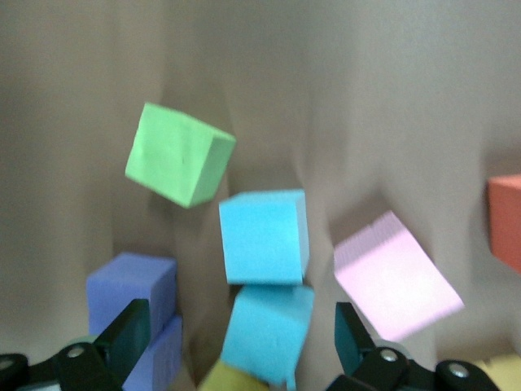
If the image were rotated by two quarter turns, would the orange block at pixel 503,187 sit on the left or right?
left
Sweeping a ruler's edge bottom-to-top across the picture, which object does it meet first, the blue block at pixel 270,319 or the orange block at pixel 503,187?
the blue block
If a text caption were centered exactly between the green block at pixel 180,154 and the blue block at pixel 270,319, on which side of the caption would the green block at pixel 180,154 be: left or right?
left
Suppose the orange block at pixel 503,187 is moved to where the purple block at pixel 133,276 now sits. Which way does it go in the image, right or left?
left
Would the horizontal pixel coordinate of the centre be smaller than that of the green block at pixel 180,154?
no
Which of the blue block at pixel 270,319 or the green block at pixel 180,154 has the larger y coordinate if y increases upward in the image?
the green block
